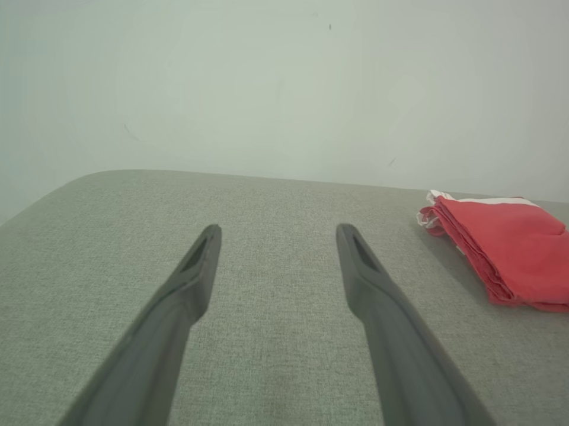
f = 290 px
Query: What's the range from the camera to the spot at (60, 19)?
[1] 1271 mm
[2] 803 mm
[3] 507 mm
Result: [3]
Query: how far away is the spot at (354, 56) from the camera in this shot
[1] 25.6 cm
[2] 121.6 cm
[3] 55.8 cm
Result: [3]
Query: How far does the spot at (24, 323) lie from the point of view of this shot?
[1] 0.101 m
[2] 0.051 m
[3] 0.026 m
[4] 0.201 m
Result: [4]
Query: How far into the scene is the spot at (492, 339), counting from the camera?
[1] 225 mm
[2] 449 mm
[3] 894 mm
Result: [1]
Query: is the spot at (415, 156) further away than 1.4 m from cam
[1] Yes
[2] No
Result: [2]
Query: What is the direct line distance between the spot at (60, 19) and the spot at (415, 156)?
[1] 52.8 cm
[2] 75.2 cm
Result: [2]
